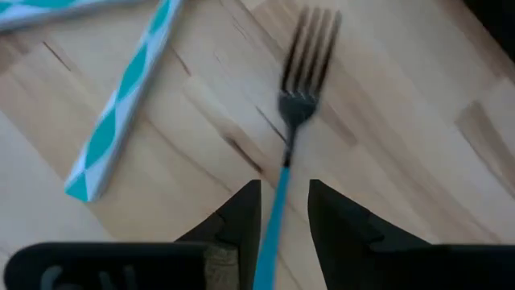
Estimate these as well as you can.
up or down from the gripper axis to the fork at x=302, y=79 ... up
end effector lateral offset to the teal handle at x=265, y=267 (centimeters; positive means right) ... -0.8
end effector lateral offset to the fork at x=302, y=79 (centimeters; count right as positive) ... 1.1
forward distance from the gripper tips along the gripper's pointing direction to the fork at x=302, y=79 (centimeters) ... 4.4
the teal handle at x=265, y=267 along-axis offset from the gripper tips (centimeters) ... 0.8
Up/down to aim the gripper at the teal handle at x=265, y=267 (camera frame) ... down
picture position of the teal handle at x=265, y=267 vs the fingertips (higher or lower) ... lower
